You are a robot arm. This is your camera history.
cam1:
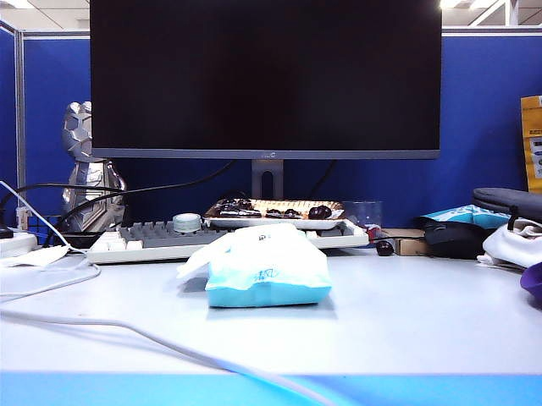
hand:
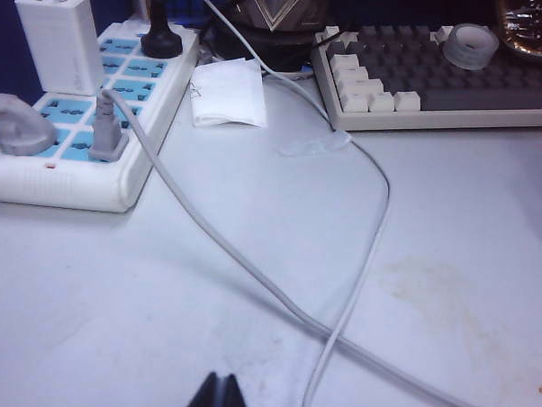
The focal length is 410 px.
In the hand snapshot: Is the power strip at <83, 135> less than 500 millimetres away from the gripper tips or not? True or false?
True.
